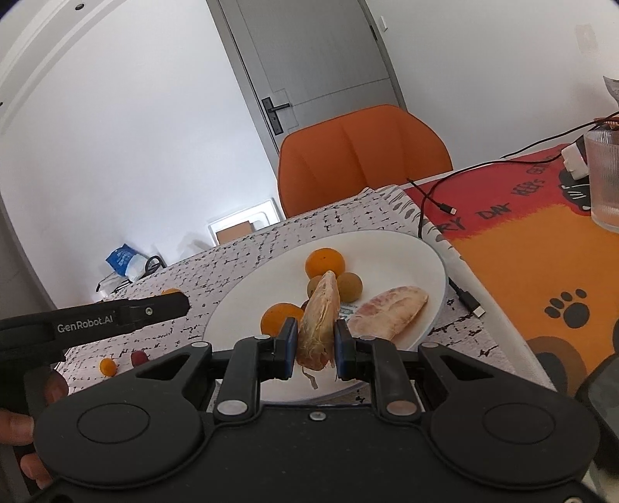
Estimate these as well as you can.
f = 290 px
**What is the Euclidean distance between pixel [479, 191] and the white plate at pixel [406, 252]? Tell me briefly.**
Estimated: 9.5 inches.

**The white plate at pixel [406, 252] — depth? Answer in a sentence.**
It's roughly 9.8 inches from the lens.

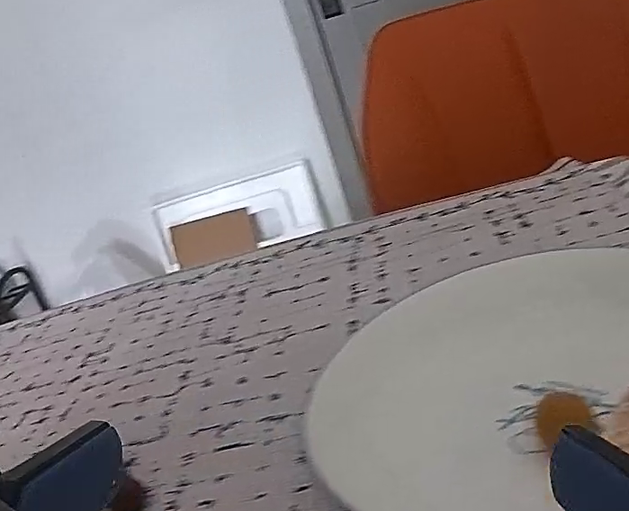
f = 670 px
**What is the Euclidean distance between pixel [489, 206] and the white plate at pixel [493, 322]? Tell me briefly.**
Estimated: 8.8 inches.

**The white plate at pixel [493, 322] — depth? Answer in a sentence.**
It's roughly 13.4 inches from the lens.

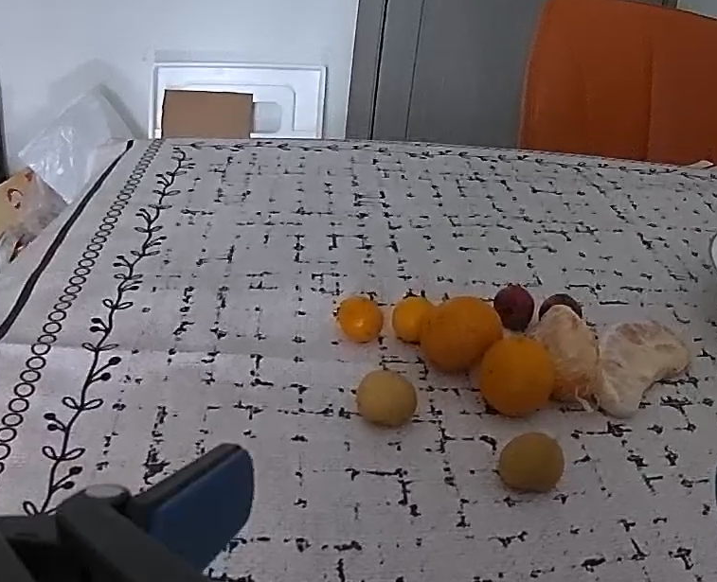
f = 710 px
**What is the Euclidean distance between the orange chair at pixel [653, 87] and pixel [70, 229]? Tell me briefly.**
Estimated: 33.0 inches.

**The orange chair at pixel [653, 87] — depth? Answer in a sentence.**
It's roughly 37.5 inches from the lens.

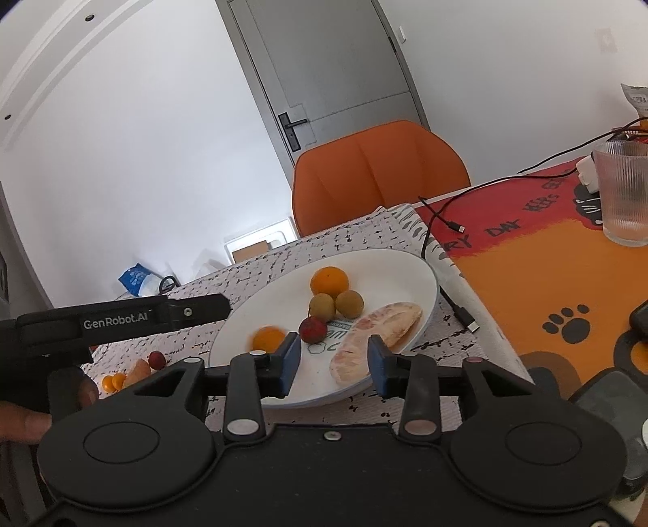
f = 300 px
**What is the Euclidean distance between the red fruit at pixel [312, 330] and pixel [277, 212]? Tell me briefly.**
Estimated: 63.6 inches.

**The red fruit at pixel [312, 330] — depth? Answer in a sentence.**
It's roughly 10.1 inches from the lens.

